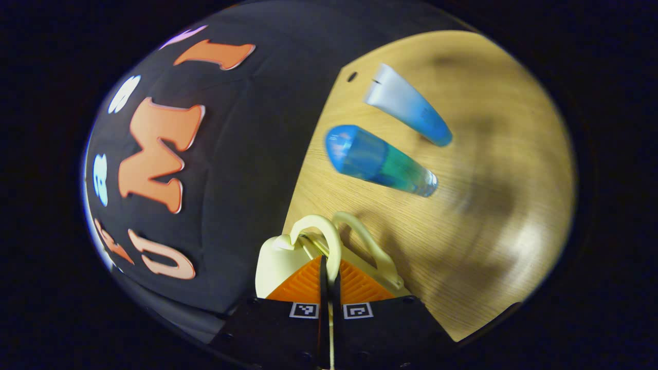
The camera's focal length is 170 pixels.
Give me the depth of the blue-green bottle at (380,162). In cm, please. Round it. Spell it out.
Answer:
thirteen centimetres
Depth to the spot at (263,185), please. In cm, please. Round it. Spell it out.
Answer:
fifty-six centimetres
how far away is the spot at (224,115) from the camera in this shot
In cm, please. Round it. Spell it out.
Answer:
thirty-nine centimetres
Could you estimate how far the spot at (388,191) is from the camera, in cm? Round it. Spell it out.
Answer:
twenty-six centimetres
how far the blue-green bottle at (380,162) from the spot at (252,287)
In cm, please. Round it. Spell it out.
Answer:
ninety-one centimetres
